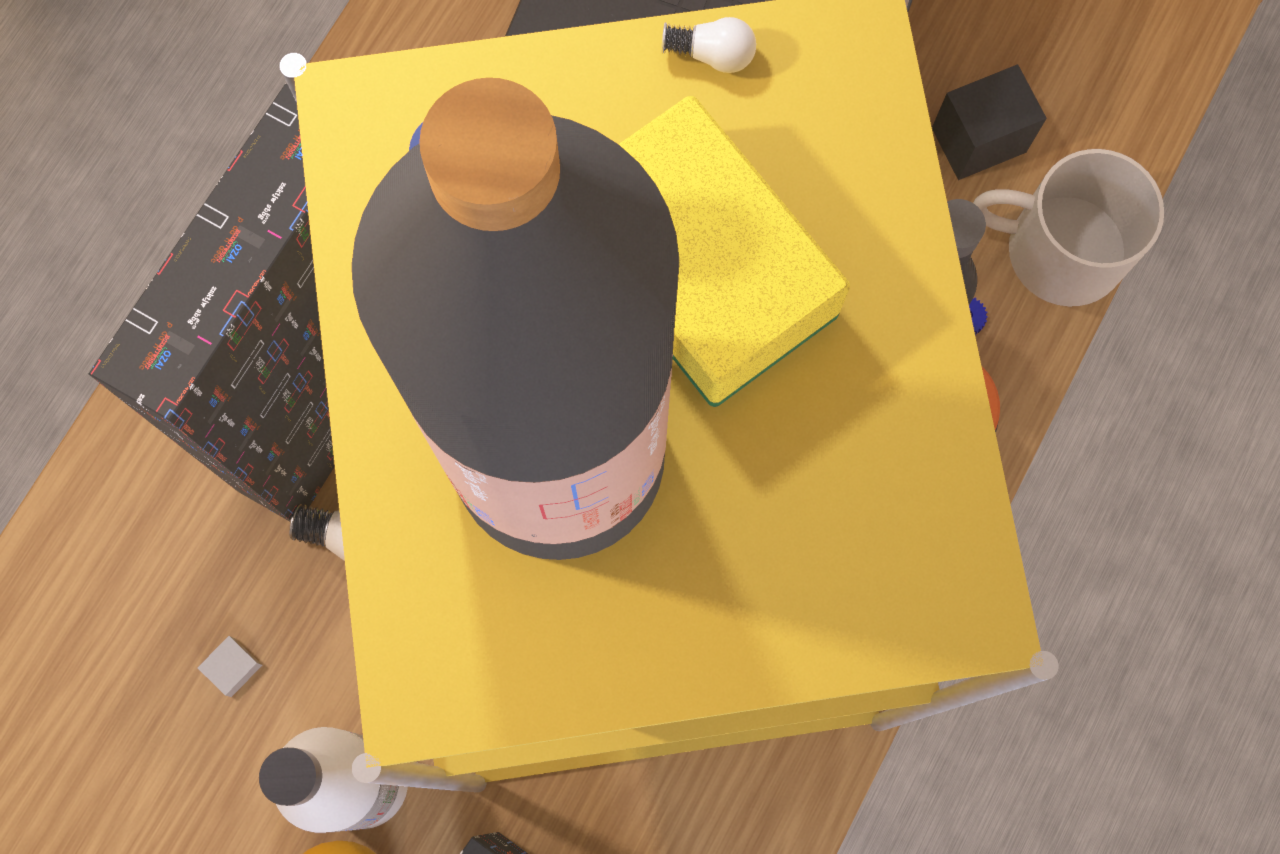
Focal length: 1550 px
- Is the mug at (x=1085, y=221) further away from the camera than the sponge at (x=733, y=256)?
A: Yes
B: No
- A
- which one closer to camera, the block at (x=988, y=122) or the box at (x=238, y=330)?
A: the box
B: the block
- A
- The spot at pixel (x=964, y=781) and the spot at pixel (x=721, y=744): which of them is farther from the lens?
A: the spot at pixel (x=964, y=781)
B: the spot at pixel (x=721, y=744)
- A
